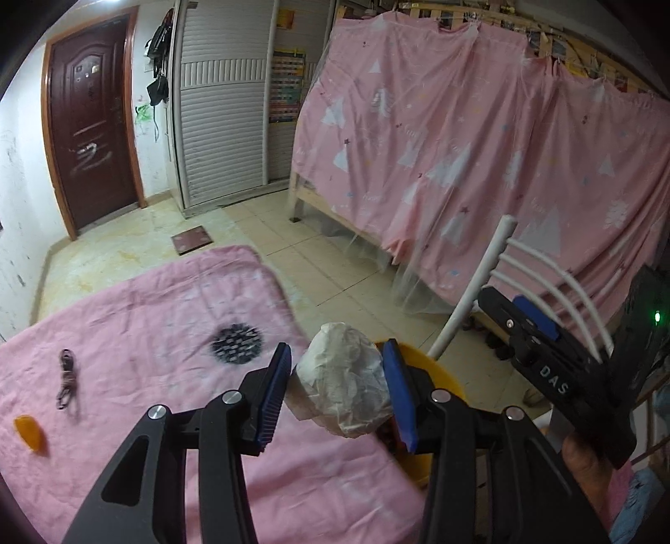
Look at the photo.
Operator: Quick one: depth of the spot at [342, 265]?
Robot: about 1.57 metres
Operator: I'm trying to figure out if the spot at [195, 482] or the spot at [257, 328] is closer to the camera. Which?
Robot: the spot at [195, 482]
Operator: From this vantage point, how far off is the spot at [315, 488]?
Robot: about 0.16 metres
Operator: Tell me the distance from the camera to the spot at [468, 322].
Robot: about 1.30 metres
Operator: distance from camera to the spot at [141, 233]?
Robot: about 1.60 metres
Operator: How far back from the lens is the spot at [333, 205]?
Robot: about 1.48 metres
